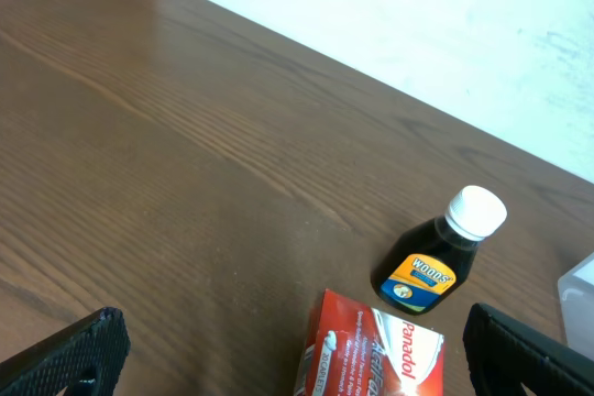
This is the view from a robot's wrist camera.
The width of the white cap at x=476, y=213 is 3.4 cm.
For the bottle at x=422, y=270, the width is 4.6 cm.
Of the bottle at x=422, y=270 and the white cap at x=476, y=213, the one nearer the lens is the white cap.
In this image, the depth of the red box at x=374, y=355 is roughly 21.4 cm.
